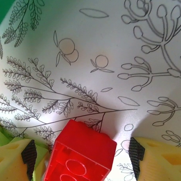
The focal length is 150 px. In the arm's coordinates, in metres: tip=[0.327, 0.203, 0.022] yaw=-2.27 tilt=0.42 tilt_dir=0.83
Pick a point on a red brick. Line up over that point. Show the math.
Red brick: at (83, 143)
Spot straight below the gripper: (82, 145)
Gap right in the picture ≈ 0.003 m
Gap up in the picture ≈ 0.007 m
Picture right, in the arm's axes = (cos(yaw), sin(yaw)) = (cos(-2.27), sin(-2.27)) = (-0.644, -0.765)
Picture up, in the arm's axes = (-sin(yaw), cos(yaw)) = (0.765, -0.644)
Move = gap right × picture right + gap up × picture up = 0.003 × (-0.644, -0.765) + 0.007 × (0.765, -0.644) = (0.003, -0.007) m
New position = tip + move = (0.327, 0.203) + (0.003, -0.007) = (0.330, 0.196) m
Distance to move = √(0.003² + (-0.007)²) = 0.008 m
Already lined up (within 0.02 m)? 0.008 < 0.02, so yes
